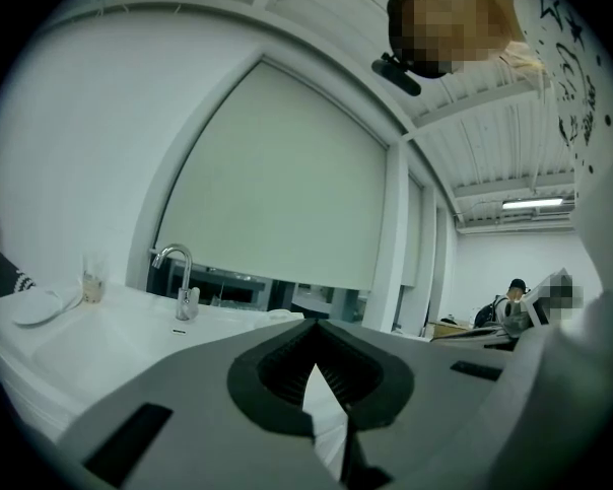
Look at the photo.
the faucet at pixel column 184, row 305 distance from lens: 39.8 cm
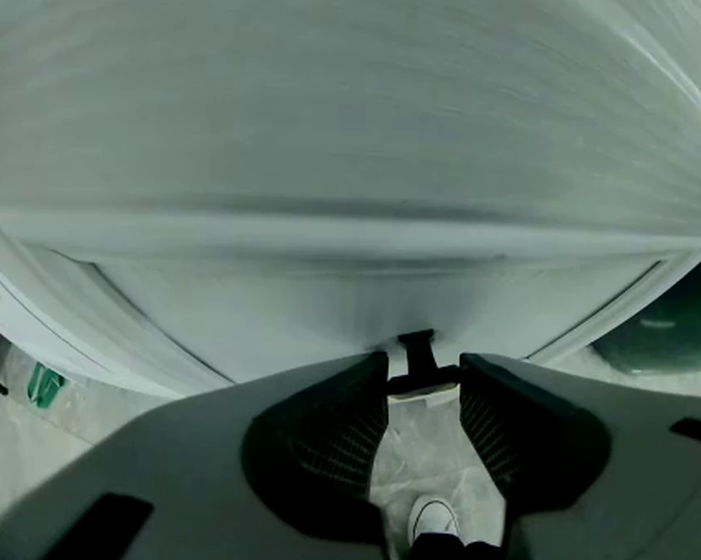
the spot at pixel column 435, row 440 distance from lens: 49.5 cm
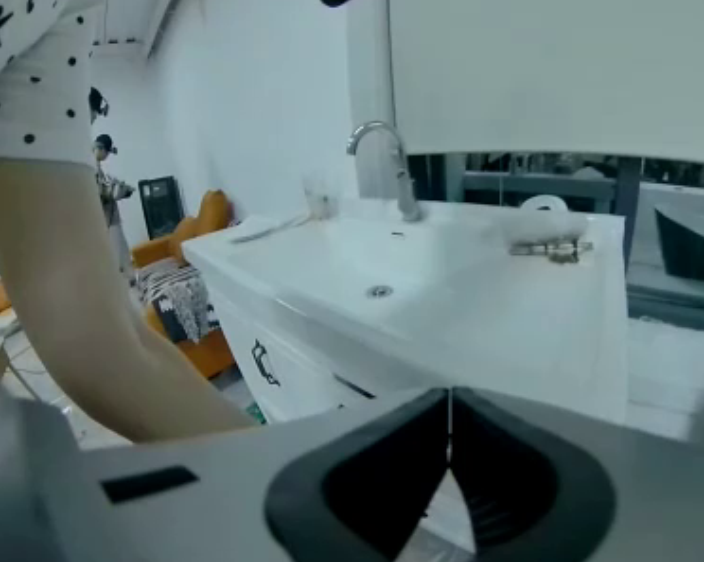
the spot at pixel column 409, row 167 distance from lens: 103.1 cm
